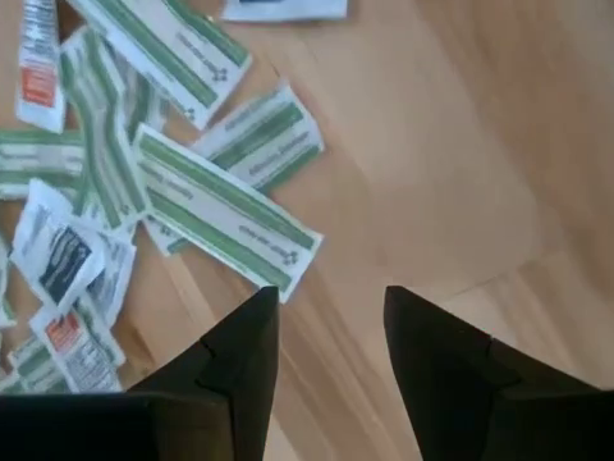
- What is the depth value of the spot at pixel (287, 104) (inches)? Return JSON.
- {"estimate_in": 6.2}
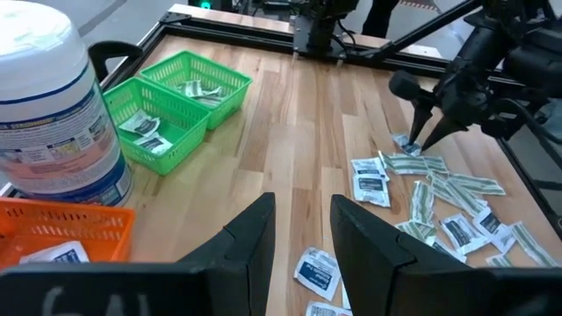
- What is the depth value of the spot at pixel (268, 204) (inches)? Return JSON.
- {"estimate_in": 3.7}
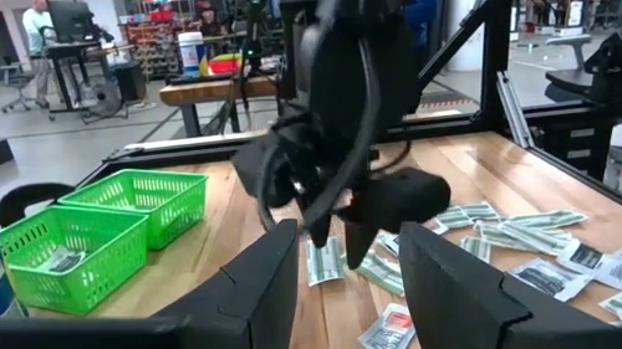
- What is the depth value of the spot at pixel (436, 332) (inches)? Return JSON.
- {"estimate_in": 3.3}
